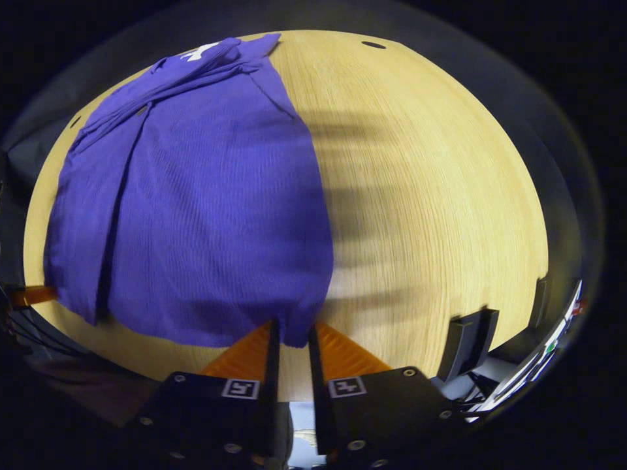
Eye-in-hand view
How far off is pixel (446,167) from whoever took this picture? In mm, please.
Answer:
~162 millimetres
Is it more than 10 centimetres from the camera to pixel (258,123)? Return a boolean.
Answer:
true
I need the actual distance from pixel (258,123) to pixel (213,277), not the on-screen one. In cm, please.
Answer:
~14.5 centimetres
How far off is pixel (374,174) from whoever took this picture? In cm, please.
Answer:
~15.4 centimetres
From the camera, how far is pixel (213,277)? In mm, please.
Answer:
~125 millimetres
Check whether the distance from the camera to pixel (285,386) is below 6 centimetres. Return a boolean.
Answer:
false
